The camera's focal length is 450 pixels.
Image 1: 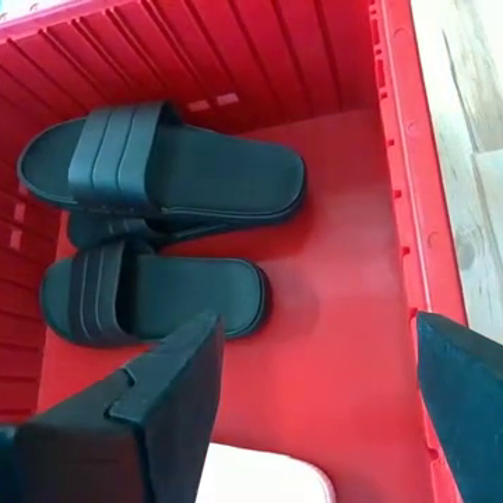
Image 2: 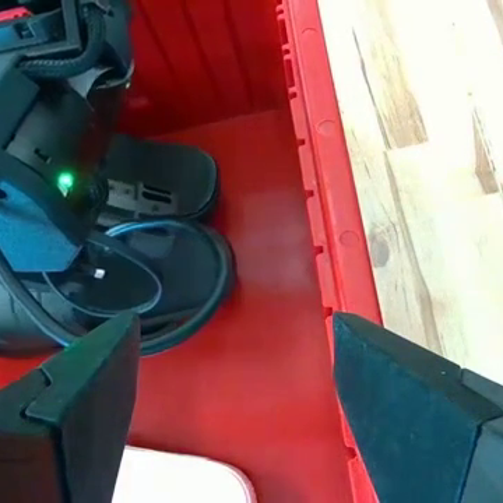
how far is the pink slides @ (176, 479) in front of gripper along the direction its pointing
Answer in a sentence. The pink slides @ (176, 479) lie ahead of the gripper tips, along the gripper axis, by 8.0 inches.
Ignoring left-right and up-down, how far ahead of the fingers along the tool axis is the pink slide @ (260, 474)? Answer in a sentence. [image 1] For the fingertips to be even with the pink slide @ (260, 474), the arm must advance 8.1 inches.
